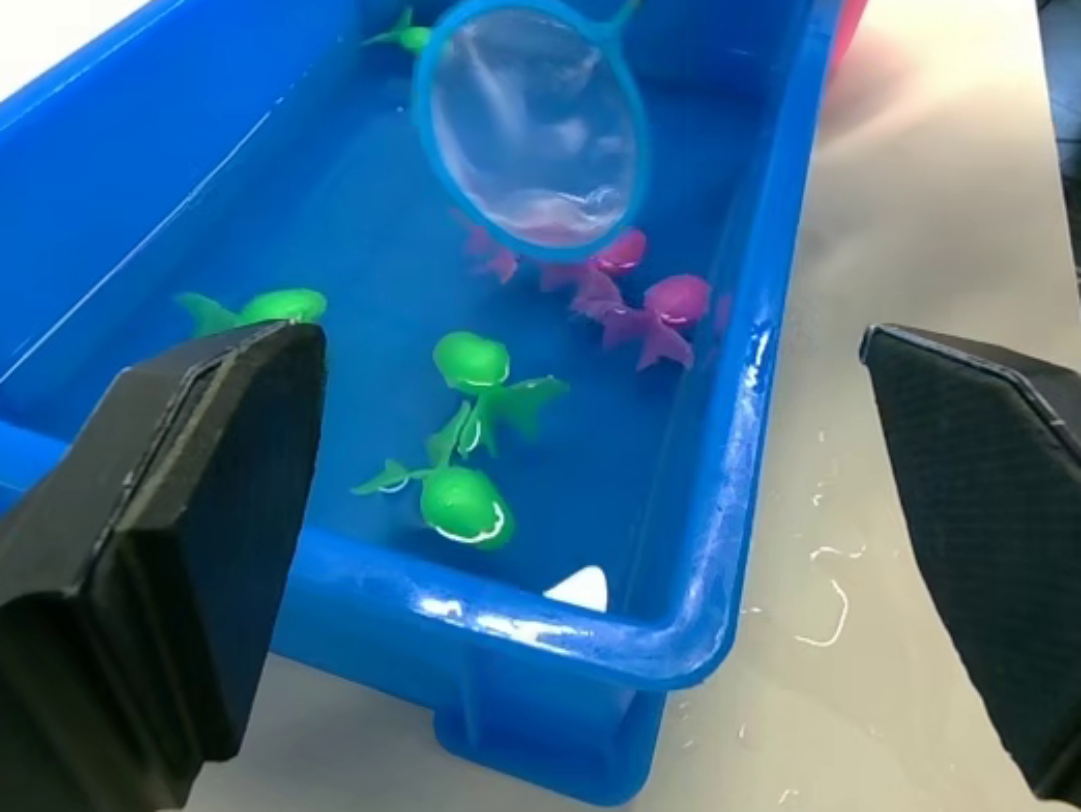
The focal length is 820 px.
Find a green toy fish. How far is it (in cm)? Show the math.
Pixel: (297, 303)
Endpoints: (192, 314), (326, 309)
Size in pixels = √((326 - 192)² + (314 - 309)²) = 134 px
True size ≈ 3.7 cm
Depth = focal length × true size / size in pixels = 820 × 3.7 / 134 = 22.6 cm
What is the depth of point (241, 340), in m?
0.079
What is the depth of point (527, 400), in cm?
20.5
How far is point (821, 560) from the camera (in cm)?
19.8
